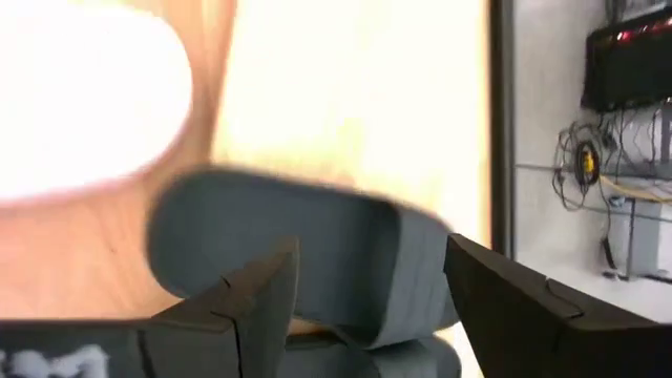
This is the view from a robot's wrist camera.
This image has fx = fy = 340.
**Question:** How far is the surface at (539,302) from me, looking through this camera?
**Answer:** Looks like 6.3 cm.

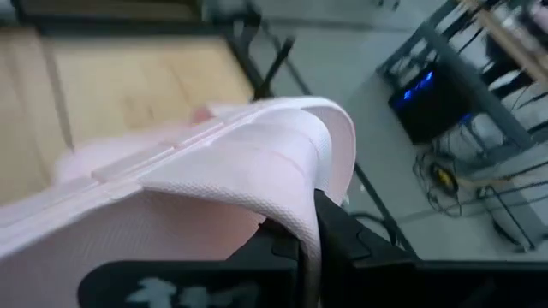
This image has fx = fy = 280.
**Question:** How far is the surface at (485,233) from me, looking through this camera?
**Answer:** Looks like 204.7 cm.

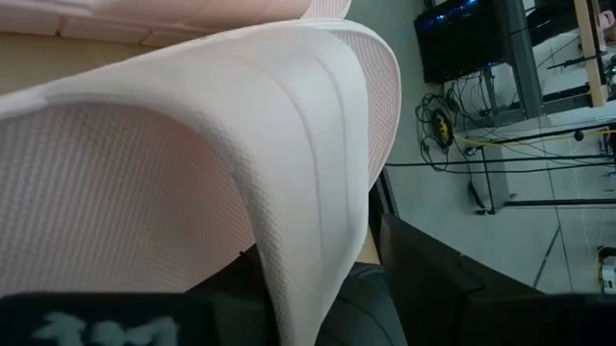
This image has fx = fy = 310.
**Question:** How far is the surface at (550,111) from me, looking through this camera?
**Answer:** Looks like 194.4 cm.

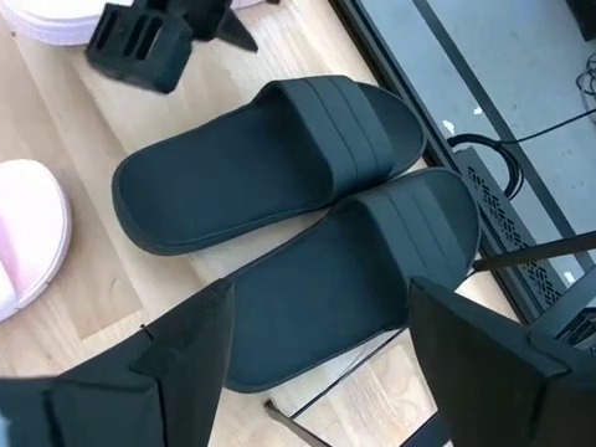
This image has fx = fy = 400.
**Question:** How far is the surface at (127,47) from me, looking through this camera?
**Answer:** Looks like 19.6 cm.

